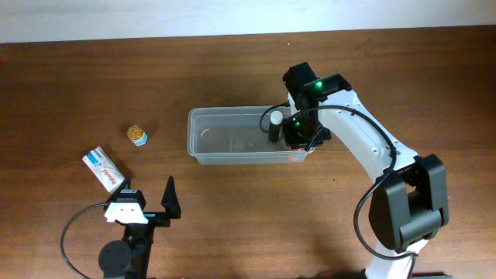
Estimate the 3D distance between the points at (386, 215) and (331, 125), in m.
0.180
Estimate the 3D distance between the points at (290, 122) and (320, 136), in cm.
7.3
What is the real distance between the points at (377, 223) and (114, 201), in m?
0.503
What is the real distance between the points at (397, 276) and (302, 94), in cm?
35.8
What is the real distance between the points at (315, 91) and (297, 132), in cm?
17.0
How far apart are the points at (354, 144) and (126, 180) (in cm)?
48.6
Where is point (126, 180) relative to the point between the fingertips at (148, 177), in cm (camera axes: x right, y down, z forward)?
-4.7, 0.5, 0.0
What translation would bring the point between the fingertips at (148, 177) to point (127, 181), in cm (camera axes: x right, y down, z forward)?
-4.7, 0.9, 0.4
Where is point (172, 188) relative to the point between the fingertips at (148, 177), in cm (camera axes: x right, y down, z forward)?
5.5, 2.1, -1.4
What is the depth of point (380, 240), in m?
0.530
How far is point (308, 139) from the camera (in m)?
0.765
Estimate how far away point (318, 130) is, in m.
0.735
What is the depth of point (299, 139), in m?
0.774
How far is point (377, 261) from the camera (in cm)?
62.9
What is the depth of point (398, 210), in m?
0.471
